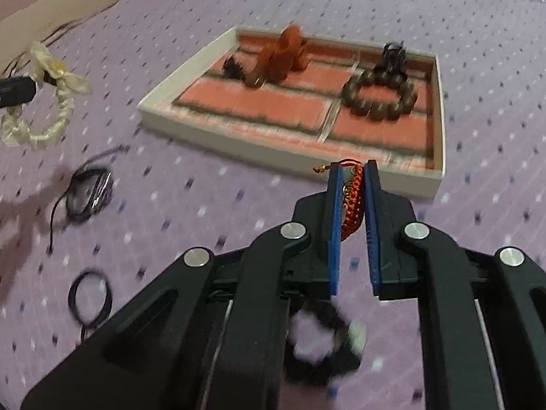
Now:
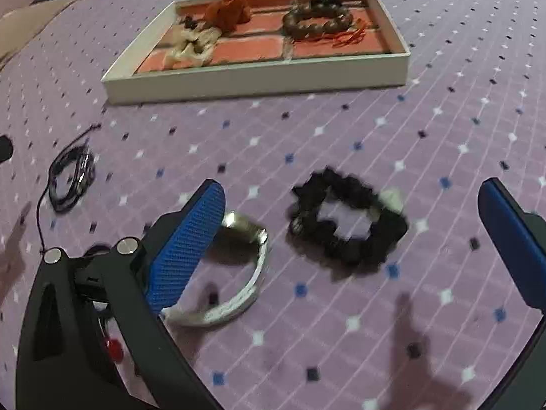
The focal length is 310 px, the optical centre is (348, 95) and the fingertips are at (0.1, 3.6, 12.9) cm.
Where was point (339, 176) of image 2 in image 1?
[320, 296]
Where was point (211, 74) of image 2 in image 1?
[237, 142]
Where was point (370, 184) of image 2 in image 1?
[344, 314]
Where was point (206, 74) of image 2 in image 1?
[232, 140]
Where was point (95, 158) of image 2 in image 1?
[114, 182]
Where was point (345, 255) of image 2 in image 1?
[292, 370]
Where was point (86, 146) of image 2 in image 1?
[108, 168]
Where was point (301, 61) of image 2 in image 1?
[334, 146]
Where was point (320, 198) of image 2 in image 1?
[297, 308]
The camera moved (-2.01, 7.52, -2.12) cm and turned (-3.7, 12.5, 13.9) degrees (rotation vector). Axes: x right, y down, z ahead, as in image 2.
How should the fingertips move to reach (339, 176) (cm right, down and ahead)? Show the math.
In image 1: (320, 296)
Lens distortion: too large to triangulate
Depth ≈ 19.2 cm
Right of the camera ≈ -0.5 cm
Down from the camera ≈ 5.2 cm
From the fingertips = (right, down, depth) - fingertips = (-0.5, 5.2, 19.2) - (0.1, 3.6, 12.9) = (-0.6, 1.6, 6.3) cm
Between the fingers? no
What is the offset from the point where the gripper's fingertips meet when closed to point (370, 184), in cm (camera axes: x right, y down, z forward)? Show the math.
In image 1: (344, 314)
Lens distortion: too large to triangulate
Depth ≈ 20.7 cm
Right of the camera ≈ 1.5 cm
Down from the camera ≈ 6.1 cm
From the fingertips = (right, down, depth) - fingertips = (1.5, 6.1, 20.7) - (0.1, 3.6, 12.9) = (1.4, 2.5, 7.8) cm
Between the fingers? no
